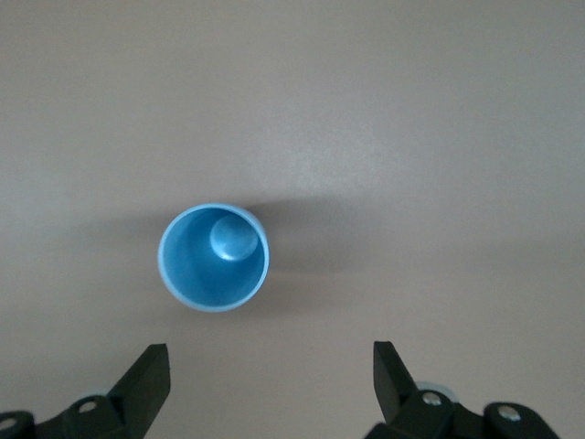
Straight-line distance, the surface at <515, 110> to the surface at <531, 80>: 1.2 inches.
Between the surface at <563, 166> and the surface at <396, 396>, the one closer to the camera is the surface at <396, 396>.
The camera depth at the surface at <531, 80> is 13.6 inches.
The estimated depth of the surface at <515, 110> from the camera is 13.7 inches.
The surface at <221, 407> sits 14.6 inches from the camera.
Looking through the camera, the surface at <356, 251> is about 14.2 inches away.
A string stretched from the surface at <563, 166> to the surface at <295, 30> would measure 11.8 inches.
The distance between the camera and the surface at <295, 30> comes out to 13.3 inches.
